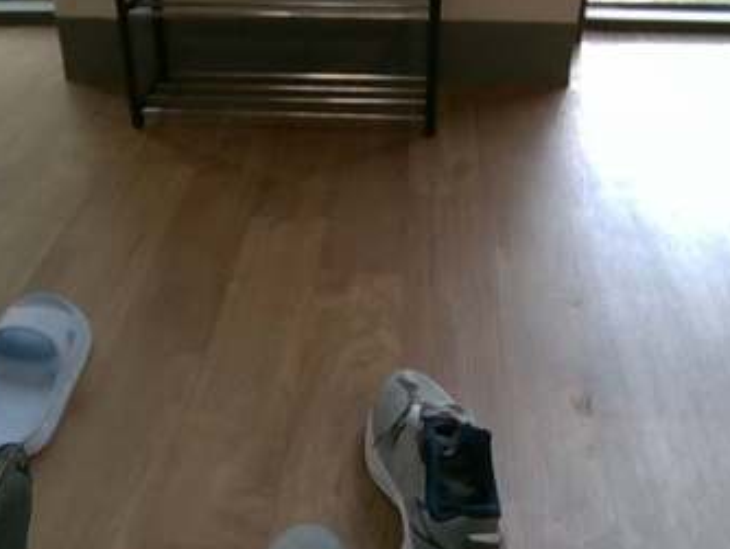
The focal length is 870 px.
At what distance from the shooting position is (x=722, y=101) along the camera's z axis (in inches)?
61.10

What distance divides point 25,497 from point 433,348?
85.2 centimetres

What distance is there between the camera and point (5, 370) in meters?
0.854

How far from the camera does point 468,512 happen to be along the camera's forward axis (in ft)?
2.065

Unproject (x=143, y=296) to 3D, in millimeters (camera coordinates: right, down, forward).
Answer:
(-262, 26, 1013)

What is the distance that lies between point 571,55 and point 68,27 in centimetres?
92.3

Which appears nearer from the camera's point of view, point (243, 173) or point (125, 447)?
point (125, 447)

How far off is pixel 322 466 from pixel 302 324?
0.216 metres

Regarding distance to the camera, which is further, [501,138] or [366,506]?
[501,138]

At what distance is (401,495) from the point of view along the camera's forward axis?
2.290 ft

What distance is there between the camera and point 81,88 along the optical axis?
1.581 metres

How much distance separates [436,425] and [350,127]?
85.2 centimetres

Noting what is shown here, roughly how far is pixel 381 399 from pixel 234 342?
0.758 ft

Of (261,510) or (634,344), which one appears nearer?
(261,510)

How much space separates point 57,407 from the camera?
83.7 centimetres

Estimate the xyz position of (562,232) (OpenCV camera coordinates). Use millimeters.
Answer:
(258, -55, 1159)

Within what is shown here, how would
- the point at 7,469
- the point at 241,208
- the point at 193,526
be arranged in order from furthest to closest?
1. the point at 241,208
2. the point at 193,526
3. the point at 7,469

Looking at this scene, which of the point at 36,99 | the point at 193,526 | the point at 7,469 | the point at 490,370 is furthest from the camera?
the point at 36,99

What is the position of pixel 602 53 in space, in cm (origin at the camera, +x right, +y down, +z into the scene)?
(47.0, -44.0, 175.8)

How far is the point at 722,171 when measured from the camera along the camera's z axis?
1318 mm

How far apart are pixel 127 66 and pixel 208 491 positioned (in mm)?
1002

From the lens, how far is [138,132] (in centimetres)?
141.7

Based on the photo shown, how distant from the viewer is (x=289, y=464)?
79.7 cm
